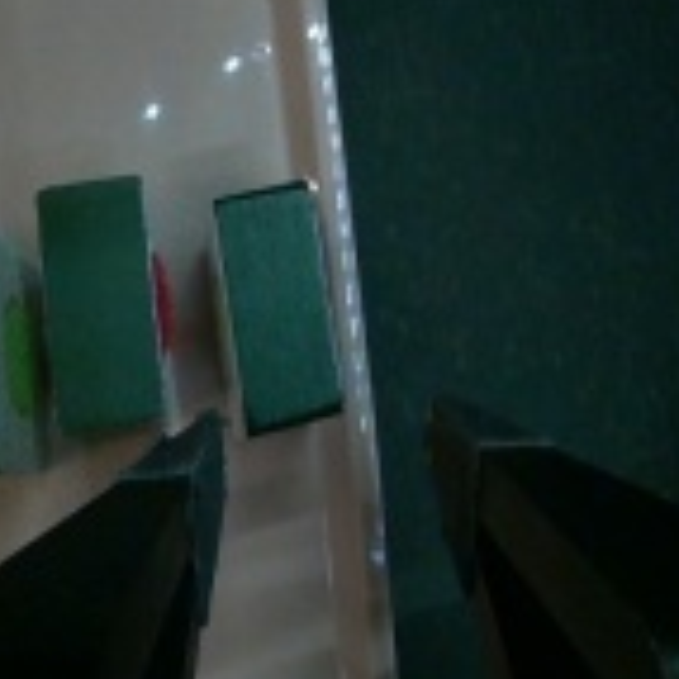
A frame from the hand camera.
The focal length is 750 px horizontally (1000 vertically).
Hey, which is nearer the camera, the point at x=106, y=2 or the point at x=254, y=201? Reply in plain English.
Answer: The point at x=254, y=201 sits closer.
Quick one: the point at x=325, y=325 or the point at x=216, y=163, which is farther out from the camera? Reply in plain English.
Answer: The point at x=216, y=163 is farther.
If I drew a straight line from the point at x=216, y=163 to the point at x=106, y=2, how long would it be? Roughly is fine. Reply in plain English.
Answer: About 4 cm, straight-line.
